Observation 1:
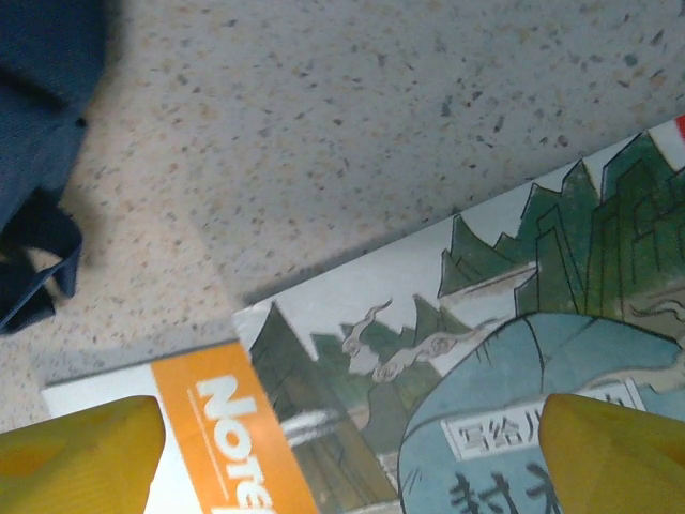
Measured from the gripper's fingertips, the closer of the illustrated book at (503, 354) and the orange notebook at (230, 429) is the illustrated book.
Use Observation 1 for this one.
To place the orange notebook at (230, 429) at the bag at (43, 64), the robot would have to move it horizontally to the left in the image.
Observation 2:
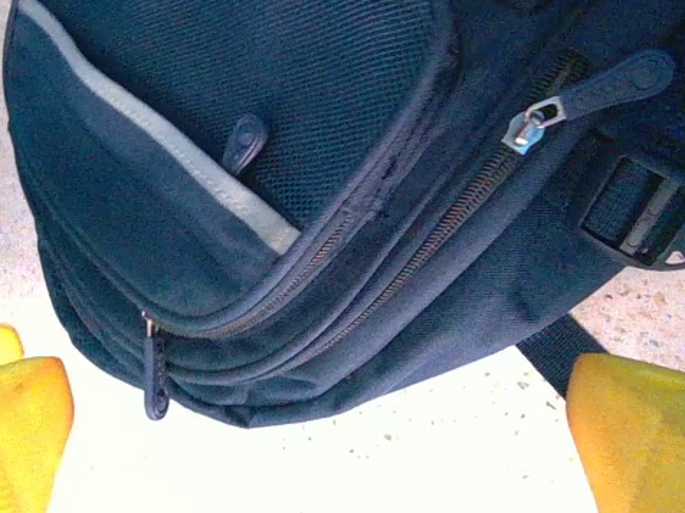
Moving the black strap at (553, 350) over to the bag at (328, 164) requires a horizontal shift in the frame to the left.
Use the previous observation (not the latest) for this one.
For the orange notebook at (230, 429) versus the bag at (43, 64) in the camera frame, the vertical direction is down.
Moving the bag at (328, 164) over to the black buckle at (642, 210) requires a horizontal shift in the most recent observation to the right.
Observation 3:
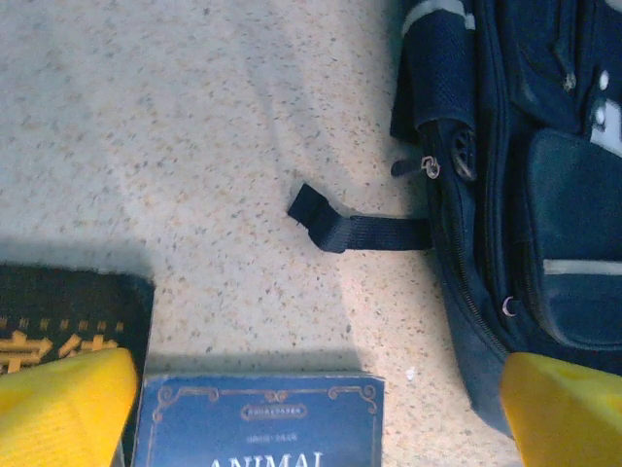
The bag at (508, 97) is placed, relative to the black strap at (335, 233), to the right in this shot.
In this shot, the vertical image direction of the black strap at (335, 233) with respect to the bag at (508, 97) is down.
